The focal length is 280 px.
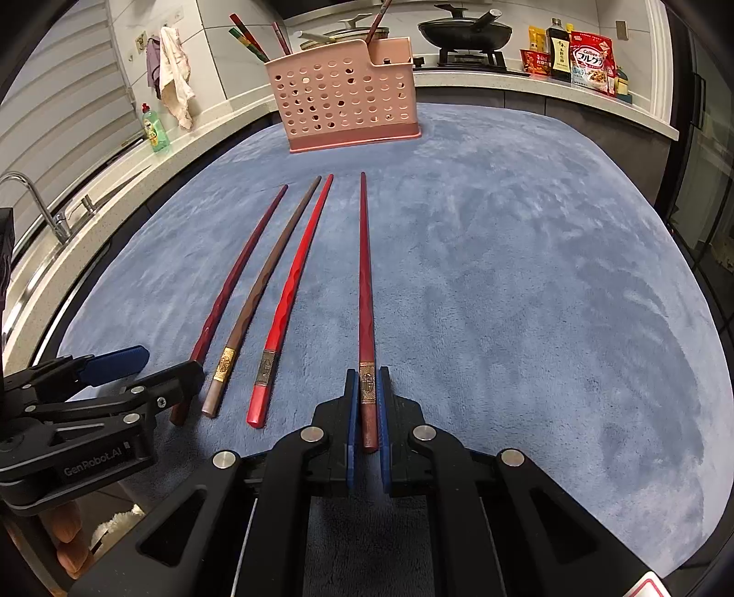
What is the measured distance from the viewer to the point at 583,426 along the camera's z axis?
0.092 m

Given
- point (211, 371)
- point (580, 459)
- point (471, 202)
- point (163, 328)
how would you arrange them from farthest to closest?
point (471, 202) → point (163, 328) → point (211, 371) → point (580, 459)

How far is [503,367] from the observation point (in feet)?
0.390

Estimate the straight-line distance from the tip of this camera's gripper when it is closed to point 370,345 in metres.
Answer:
0.020

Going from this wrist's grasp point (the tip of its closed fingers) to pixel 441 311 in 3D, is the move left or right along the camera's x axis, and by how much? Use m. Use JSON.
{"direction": "right", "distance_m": 0.036}

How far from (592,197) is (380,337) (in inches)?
9.66

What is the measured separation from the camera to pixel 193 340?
0.159 meters

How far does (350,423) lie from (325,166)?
29.0 cm

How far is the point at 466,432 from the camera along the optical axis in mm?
104

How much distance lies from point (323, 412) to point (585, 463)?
11.3cm

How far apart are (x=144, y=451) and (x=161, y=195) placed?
1.775ft

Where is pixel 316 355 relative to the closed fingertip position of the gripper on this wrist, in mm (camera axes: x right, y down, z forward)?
(-27, -13, 11)

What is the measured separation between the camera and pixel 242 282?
0.605 ft

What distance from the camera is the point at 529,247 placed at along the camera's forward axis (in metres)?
0.162

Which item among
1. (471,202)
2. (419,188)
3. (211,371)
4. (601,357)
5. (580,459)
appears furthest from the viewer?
(419,188)

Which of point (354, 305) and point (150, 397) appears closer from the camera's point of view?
point (150, 397)

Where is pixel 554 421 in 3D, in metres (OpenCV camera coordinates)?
(0.081, 0.049, 0.098)

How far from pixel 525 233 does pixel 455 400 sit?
5.11 inches

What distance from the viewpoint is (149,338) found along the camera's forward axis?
168mm

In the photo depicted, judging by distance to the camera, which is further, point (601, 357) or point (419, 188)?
point (419, 188)

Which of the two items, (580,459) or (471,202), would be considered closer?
(580,459)

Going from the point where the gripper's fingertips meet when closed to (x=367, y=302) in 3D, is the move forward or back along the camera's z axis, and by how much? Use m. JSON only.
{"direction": "forward", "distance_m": 0.023}

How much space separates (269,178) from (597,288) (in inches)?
13.29

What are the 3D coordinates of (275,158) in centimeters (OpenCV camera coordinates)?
(-13.4, -21.6, 35.2)

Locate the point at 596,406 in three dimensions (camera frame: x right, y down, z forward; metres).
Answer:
(0.106, 0.046, 0.095)

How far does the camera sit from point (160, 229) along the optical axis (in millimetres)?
291

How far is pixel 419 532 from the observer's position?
82mm
